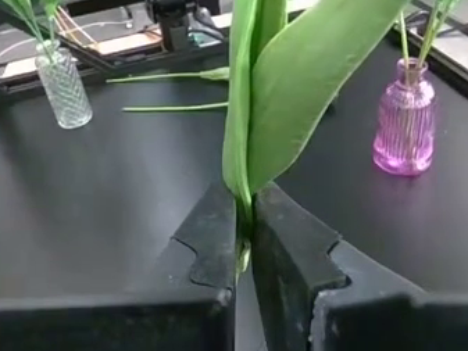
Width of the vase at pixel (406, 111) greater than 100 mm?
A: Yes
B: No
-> B
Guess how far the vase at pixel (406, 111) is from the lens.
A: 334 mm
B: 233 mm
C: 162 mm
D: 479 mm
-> D
